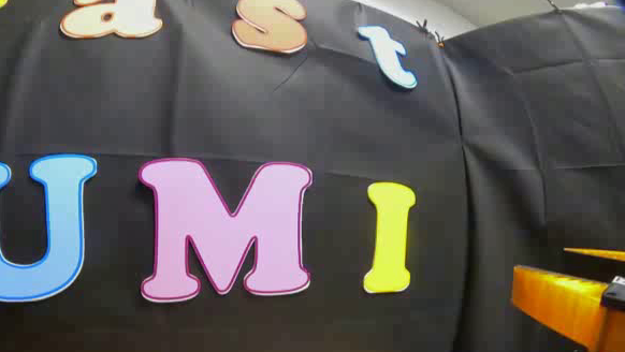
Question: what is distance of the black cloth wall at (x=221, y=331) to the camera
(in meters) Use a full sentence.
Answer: From the lens, the black cloth wall at (x=221, y=331) is about 0.65 meters away.

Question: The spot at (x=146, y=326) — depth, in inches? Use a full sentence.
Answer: Measured from the camera, the spot at (x=146, y=326) is 23 inches away.

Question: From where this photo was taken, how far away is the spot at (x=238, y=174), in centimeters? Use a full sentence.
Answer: The estimated depth of the spot at (x=238, y=174) from the camera is 73 centimeters.

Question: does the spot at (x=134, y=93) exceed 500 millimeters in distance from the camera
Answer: Yes

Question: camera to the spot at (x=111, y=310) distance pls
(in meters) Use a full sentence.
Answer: From where the picture was taken, the spot at (x=111, y=310) is about 0.55 meters away.

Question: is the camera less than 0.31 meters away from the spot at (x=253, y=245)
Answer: No

